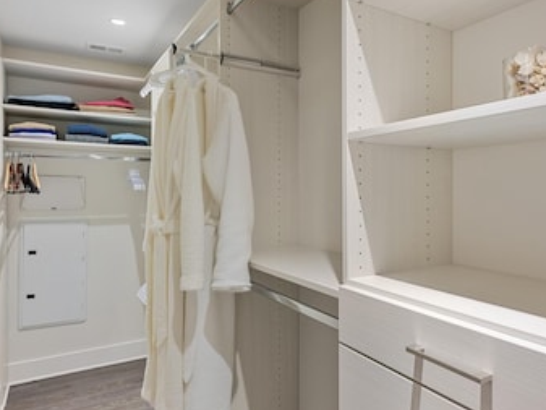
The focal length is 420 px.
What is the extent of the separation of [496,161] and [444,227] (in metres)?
0.25

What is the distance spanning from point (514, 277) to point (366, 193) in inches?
17.1

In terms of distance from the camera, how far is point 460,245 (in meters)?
1.20

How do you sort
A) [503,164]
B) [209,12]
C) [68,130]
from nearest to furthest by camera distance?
[503,164]
[209,12]
[68,130]

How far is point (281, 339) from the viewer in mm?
2003

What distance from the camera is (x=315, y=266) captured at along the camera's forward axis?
1.46 meters

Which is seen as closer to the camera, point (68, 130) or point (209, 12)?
point (209, 12)

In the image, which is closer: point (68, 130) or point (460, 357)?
point (460, 357)

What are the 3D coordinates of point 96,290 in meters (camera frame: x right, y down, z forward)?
(-1.44, 0.70, 3.77)

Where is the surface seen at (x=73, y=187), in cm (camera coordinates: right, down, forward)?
(-159, -16, 365)

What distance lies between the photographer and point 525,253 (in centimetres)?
101

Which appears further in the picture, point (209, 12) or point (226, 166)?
point (209, 12)

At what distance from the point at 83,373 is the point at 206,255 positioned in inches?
102

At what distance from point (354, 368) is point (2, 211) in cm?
311

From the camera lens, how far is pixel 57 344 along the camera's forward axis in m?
3.65

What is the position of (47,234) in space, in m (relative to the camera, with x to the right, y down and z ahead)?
(-1.75, 0.22, 3.59)

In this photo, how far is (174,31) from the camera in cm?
308

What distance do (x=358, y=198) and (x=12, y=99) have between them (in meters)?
3.07

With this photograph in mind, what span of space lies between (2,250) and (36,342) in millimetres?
789

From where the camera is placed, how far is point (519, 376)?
63 cm

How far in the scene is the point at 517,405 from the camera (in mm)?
640

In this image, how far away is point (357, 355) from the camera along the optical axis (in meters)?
1.00

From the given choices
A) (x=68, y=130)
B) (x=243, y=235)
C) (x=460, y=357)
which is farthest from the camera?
(x=68, y=130)
